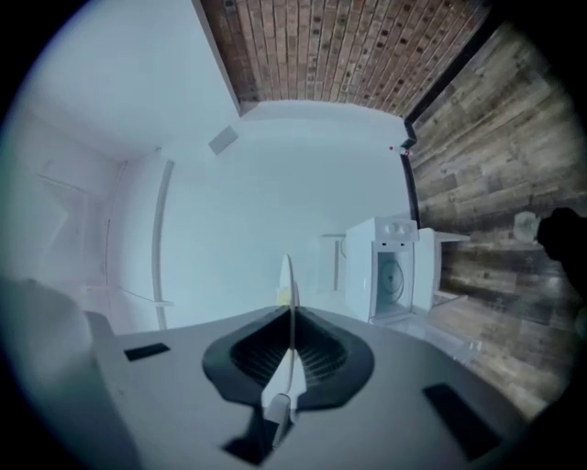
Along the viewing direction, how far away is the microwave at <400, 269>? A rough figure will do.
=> 57 cm
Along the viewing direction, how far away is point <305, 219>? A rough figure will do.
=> 87 cm
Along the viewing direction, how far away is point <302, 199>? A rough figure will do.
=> 89 cm
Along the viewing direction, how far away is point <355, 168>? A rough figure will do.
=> 91 cm
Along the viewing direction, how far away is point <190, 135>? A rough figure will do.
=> 81 cm
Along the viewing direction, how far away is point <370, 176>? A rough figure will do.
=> 91 cm
